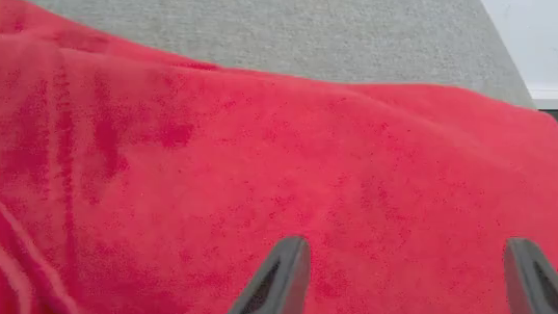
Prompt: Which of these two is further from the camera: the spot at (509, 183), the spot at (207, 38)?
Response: the spot at (207, 38)

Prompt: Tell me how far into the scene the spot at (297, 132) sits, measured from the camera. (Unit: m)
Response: approximately 0.157 meters

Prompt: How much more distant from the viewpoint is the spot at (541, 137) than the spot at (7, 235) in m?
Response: approximately 0.058 meters

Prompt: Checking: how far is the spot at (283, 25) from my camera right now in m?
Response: approximately 0.240 meters

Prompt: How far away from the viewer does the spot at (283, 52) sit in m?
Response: approximately 0.228 meters

